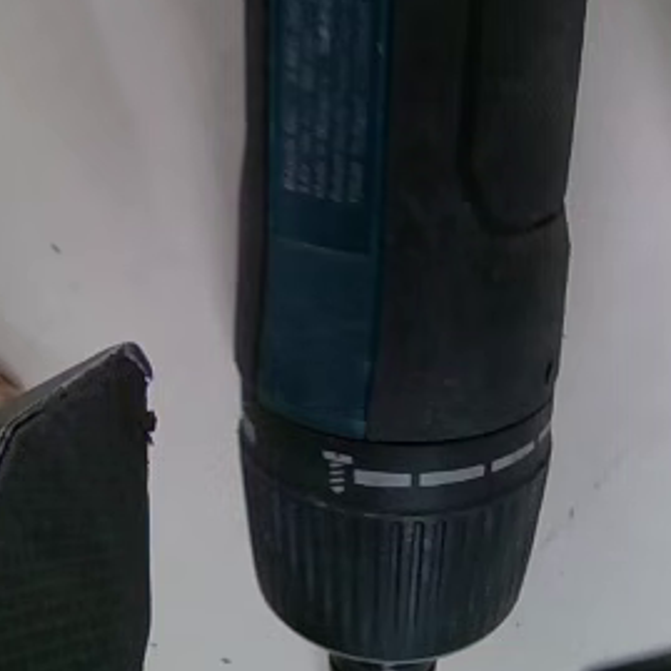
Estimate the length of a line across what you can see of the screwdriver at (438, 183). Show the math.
True span ≈ 3.6 cm
Edges: (243, 183), (567, 184)
Span in pixels = √((567 − 243)² + (184 − 183)²) = 324 px
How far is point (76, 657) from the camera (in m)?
0.080
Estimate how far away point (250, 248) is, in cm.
10.8
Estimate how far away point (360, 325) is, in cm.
10.3
